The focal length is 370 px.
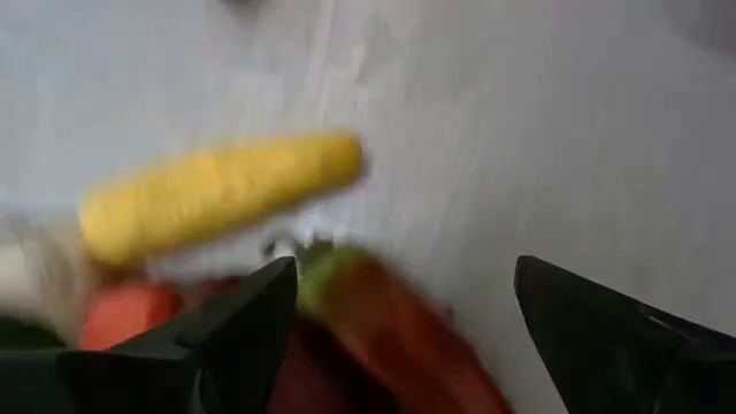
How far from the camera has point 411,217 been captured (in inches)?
6.98

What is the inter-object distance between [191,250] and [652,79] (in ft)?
0.786

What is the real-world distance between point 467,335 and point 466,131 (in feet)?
0.315

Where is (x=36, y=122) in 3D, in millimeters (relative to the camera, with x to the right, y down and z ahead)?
(-179, -47, 196)

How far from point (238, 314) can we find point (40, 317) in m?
0.129

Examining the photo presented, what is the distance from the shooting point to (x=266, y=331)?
8.3 centimetres

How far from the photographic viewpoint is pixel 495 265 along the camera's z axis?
0.172m

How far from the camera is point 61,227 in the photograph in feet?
0.490

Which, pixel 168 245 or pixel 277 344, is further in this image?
pixel 168 245

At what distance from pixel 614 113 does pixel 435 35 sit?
0.313ft

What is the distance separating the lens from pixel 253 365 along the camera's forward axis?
0.254ft

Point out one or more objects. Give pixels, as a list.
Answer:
- dark-red pepper (380, 334)

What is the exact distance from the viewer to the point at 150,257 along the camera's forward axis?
0.518ft

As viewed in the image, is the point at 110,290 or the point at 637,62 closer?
the point at 110,290

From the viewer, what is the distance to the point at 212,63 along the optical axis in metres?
0.195

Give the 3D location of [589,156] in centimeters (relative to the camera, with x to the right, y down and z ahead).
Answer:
(10.4, -2.6, 17.6)

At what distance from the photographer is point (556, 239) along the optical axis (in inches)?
6.76

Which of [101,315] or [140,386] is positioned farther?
[101,315]
